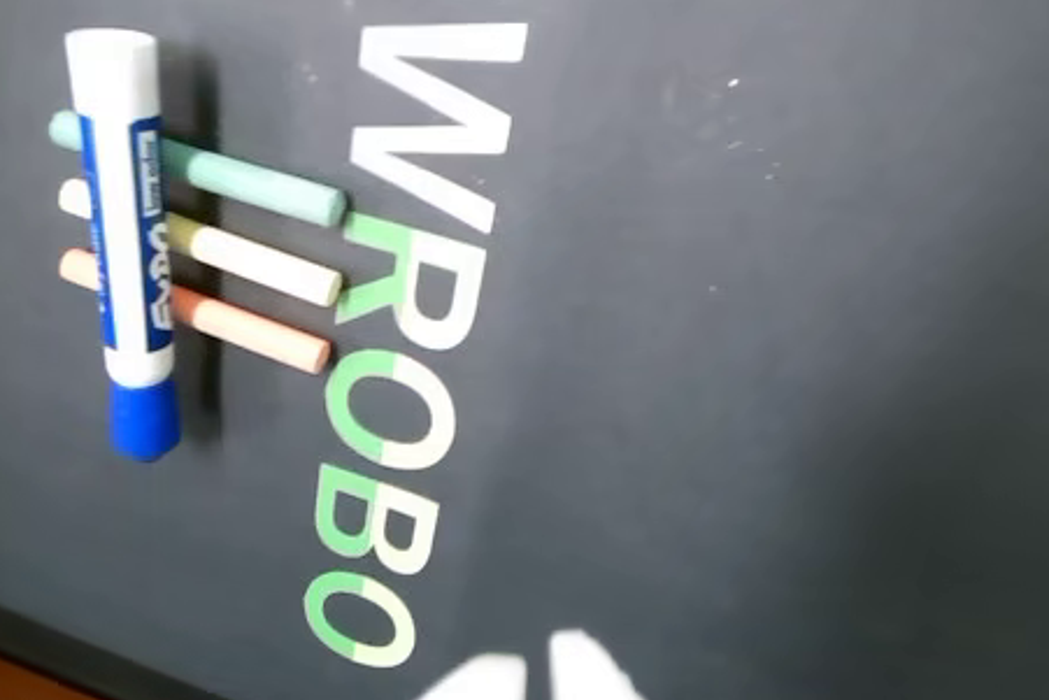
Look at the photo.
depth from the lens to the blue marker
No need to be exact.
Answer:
Depth: 7 inches.
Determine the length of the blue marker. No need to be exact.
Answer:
I'd say 5 inches.
